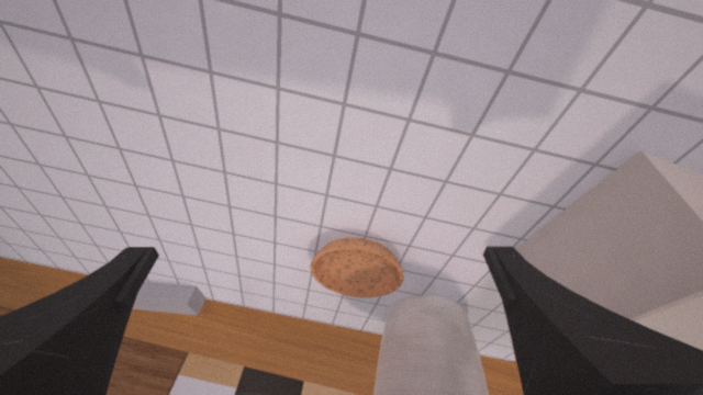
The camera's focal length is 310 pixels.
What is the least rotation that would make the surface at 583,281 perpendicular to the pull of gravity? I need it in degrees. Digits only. 90
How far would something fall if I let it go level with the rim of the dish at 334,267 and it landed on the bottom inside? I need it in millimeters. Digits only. 7
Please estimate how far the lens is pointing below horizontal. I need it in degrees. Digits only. 44
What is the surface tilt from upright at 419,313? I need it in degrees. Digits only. 9
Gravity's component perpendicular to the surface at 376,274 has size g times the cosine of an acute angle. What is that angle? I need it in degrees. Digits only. 0
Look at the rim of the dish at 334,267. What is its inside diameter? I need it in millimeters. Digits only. 50
